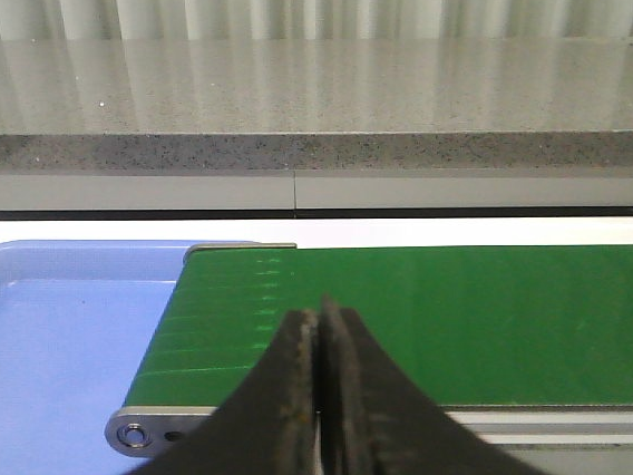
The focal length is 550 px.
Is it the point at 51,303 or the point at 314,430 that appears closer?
the point at 314,430

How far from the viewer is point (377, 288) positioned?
34.0 centimetres

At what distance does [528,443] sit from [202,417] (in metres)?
0.150

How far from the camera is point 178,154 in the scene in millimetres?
544

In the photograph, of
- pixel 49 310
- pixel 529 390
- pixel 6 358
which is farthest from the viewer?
pixel 49 310

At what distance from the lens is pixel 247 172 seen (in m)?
0.554

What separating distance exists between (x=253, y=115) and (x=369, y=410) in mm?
538

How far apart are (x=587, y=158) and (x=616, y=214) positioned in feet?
0.242

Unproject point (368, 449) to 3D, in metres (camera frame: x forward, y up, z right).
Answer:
(0.068, -0.026, 0.006)

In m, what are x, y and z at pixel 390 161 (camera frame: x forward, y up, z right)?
(0.544, 0.076, 0.074)

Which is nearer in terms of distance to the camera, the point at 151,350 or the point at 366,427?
the point at 366,427

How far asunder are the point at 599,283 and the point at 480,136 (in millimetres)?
227

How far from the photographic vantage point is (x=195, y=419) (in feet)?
0.828

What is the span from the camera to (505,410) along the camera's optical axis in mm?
253

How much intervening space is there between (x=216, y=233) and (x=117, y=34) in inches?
25.62

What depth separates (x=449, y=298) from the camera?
32.9 cm

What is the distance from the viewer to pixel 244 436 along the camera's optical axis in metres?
0.070

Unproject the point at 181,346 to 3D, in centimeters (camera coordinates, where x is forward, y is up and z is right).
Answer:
(29.4, -5.8, -7.2)

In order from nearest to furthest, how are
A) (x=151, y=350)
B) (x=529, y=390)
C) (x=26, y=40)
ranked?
(x=529, y=390) < (x=151, y=350) < (x=26, y=40)

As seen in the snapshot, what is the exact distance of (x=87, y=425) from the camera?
1.097 ft

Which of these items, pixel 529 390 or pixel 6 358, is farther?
pixel 6 358

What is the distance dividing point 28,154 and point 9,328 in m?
0.208

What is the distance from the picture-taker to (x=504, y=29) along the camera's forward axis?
1007 millimetres
